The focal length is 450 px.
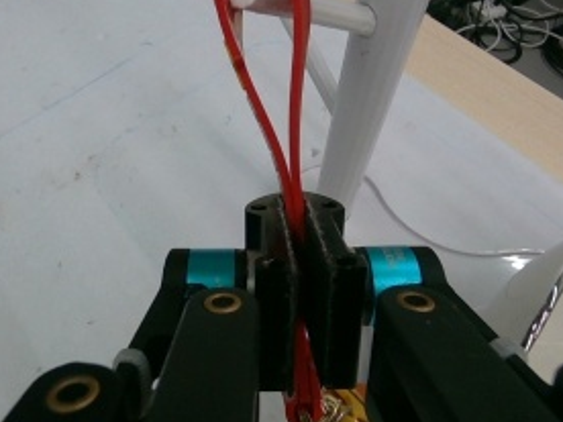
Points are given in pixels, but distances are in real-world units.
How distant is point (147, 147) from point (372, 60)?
0.169m

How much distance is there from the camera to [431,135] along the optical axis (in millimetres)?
276

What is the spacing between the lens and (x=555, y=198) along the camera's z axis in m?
0.257

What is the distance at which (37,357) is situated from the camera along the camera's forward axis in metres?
0.205

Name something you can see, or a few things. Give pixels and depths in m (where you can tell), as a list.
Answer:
- gold chain [337, 416]
- horizontal peg [341, 15]: 0.114 m

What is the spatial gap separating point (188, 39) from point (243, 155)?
0.110 m

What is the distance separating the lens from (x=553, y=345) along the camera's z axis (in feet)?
0.614

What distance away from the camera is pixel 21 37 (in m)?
0.311

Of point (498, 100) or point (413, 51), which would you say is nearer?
point (498, 100)

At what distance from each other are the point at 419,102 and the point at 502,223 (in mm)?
91

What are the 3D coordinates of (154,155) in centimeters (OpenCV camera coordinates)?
(-7.8, -3.3, 26.4)

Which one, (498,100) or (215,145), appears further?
(498,100)

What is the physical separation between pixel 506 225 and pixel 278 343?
0.206 m

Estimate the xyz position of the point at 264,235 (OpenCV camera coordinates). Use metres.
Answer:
(-0.004, 0.005, 0.097)

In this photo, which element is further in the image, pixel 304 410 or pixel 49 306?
pixel 49 306

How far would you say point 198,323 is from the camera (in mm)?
66

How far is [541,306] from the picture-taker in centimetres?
14.0

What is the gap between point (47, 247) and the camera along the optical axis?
0.765 feet
